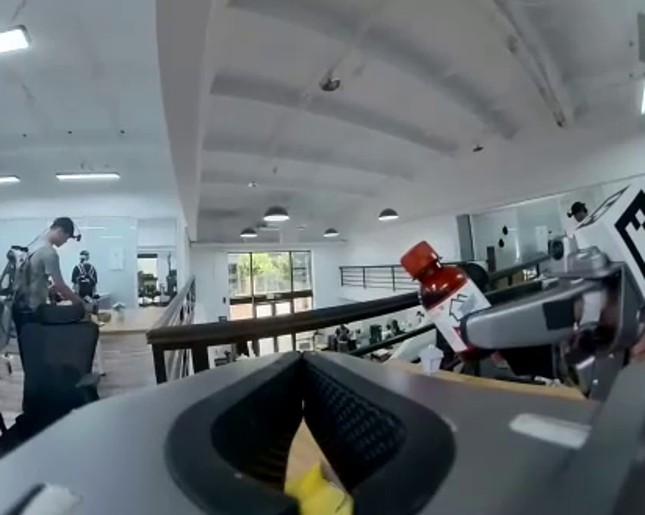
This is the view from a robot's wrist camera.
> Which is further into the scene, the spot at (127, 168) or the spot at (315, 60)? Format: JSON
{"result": "spot at (127, 168)"}
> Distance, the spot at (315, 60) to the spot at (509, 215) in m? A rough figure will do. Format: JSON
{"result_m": 7.1}
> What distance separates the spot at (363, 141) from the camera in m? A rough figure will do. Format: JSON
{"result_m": 4.9}
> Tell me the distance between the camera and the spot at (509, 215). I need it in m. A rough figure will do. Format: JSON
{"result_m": 6.3}
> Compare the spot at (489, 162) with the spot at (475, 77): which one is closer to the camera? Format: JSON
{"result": "spot at (475, 77)"}
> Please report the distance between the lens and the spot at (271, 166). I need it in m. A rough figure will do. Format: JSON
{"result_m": 5.3}
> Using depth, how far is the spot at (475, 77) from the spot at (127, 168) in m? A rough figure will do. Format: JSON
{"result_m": 6.9}
